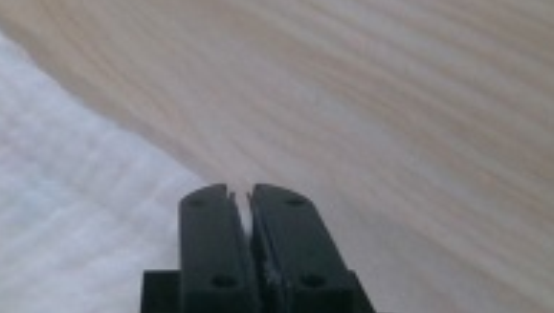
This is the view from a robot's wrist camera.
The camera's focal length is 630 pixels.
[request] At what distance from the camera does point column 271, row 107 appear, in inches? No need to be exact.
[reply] 5
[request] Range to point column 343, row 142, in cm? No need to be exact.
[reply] 13
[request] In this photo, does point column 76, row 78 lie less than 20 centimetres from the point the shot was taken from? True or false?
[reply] true
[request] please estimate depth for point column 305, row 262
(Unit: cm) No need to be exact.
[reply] 8
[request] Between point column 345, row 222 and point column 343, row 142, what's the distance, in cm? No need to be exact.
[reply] 2
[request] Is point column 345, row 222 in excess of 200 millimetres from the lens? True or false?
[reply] false
